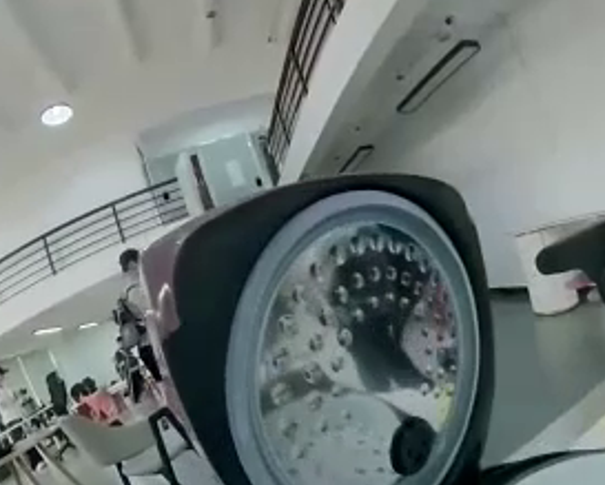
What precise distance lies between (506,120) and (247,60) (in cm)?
541.6

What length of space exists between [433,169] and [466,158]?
0.603 meters

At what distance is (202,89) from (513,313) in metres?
6.544

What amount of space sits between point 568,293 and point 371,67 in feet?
7.949

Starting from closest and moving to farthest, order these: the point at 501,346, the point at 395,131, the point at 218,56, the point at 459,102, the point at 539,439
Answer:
the point at 539,439
the point at 501,346
the point at 459,102
the point at 395,131
the point at 218,56

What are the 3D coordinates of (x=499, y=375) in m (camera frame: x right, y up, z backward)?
(1.169, -0.760, -1.646)

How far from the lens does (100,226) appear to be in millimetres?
5931

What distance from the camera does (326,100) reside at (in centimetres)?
331.2

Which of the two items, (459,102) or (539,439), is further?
(459,102)

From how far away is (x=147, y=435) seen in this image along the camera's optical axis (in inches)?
48.78

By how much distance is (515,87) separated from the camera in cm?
257.1

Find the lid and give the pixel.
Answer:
(346, 373)

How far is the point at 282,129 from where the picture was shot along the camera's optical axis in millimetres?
5418

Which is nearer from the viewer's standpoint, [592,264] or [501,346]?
[592,264]

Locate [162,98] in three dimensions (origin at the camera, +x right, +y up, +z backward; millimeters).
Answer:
(-2635, 2734, -6457)

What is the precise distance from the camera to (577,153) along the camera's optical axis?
2.145 meters

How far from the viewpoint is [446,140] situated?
11.864 ft

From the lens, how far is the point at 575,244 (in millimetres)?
233
